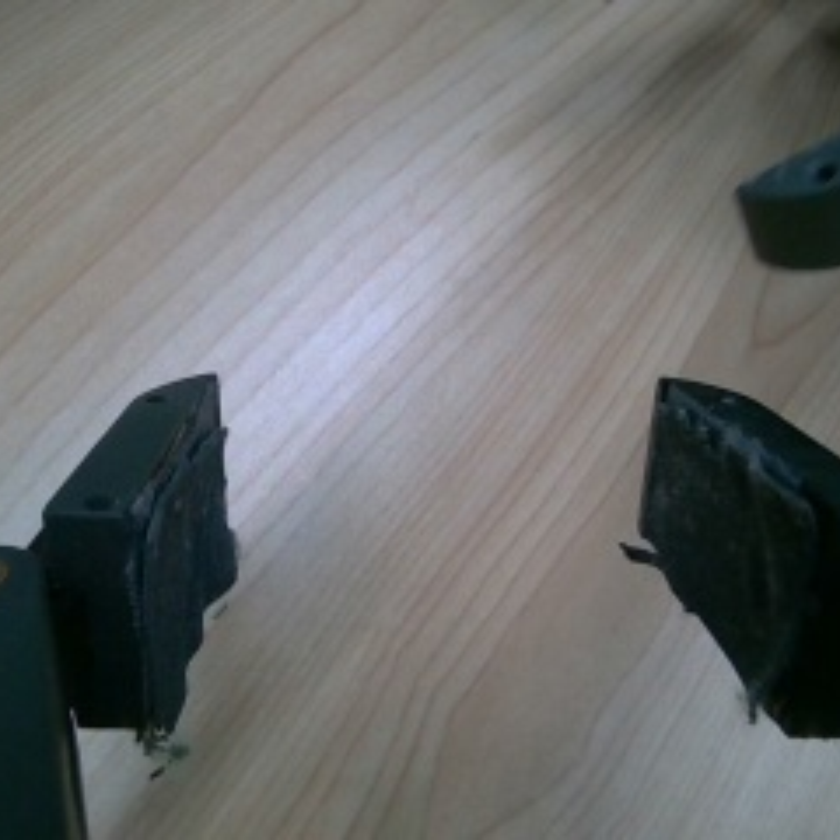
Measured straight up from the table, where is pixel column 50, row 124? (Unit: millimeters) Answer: about 0 mm
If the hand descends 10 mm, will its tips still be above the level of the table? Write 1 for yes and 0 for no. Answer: 1
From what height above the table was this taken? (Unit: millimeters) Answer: about 136 mm
